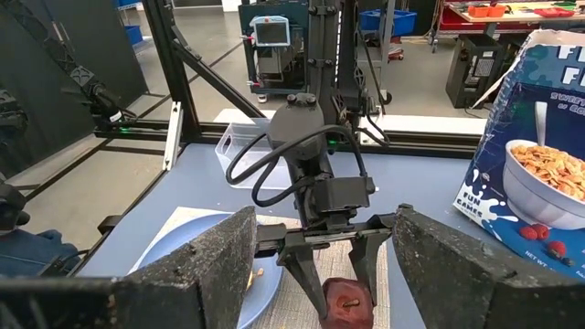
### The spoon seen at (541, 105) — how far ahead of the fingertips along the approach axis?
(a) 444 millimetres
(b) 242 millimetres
(b) 242 millimetres

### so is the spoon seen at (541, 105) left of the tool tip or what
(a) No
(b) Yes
(a) No

